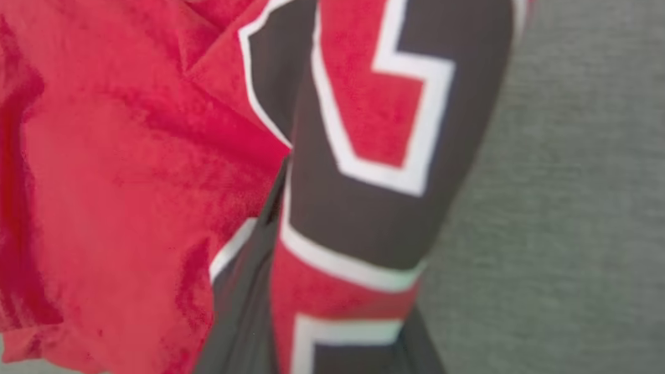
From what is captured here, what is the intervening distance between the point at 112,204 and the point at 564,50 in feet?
0.514

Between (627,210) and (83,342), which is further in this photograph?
(83,342)

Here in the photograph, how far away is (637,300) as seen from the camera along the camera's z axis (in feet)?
0.396

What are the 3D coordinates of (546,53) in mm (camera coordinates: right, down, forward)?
(63, -39, 120)

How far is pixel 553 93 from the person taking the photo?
0.120 meters

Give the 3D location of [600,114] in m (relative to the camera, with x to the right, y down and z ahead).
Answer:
(0.076, -0.021, 0.117)

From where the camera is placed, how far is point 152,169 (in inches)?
5.47

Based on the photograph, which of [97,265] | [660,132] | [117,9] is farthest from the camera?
[97,265]

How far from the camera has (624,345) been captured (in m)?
0.123

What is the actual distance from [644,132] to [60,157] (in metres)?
0.196

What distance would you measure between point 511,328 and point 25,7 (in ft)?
0.671

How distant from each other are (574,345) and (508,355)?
0.062ft

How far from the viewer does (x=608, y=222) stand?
0.394 ft

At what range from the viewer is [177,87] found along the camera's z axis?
0.136m

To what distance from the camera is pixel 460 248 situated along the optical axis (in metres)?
0.133

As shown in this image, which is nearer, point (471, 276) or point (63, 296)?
point (471, 276)

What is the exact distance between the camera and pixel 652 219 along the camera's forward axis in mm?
117

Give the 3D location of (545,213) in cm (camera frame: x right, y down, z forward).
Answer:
(6.2, 0.7, 12.4)

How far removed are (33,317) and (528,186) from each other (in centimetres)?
20.8

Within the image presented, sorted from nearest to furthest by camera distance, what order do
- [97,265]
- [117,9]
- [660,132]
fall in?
[660,132] → [117,9] → [97,265]

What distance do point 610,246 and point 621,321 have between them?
0.021 metres

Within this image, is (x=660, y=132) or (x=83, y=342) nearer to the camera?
(x=660, y=132)

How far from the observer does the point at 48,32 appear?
0.143 m
